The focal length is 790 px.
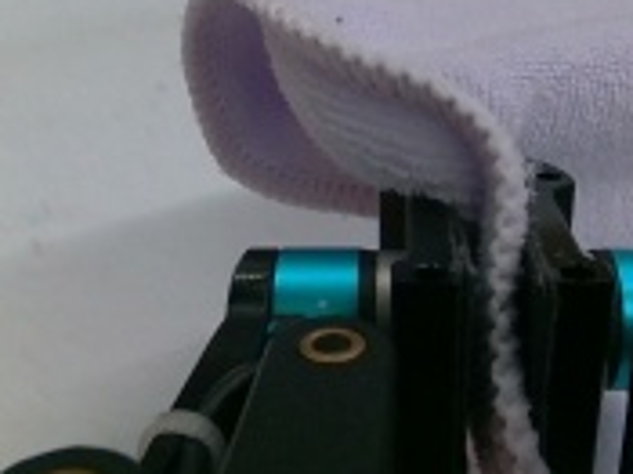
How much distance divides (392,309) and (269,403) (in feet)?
0.071

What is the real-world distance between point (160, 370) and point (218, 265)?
31 mm

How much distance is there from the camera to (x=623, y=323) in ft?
0.270

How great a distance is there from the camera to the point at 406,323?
83mm

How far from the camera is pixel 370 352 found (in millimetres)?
72

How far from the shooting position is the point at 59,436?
17.1 cm

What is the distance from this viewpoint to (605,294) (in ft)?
0.259

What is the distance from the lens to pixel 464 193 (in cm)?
11.0

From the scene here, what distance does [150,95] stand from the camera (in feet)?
0.765

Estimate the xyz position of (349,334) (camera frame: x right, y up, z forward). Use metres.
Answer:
(0.003, -0.009, 0.075)

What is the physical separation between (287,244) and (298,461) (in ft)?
0.478

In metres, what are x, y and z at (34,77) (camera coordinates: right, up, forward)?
(-0.081, 0.047, 0.234)

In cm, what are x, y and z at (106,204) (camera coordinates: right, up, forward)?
(-5.3, 0.9, 20.8)

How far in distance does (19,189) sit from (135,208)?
0.098ft

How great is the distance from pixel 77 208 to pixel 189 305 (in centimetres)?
4.2

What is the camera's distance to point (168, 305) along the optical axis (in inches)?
7.52

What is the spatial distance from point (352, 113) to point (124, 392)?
3.62 inches

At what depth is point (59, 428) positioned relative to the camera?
172 mm
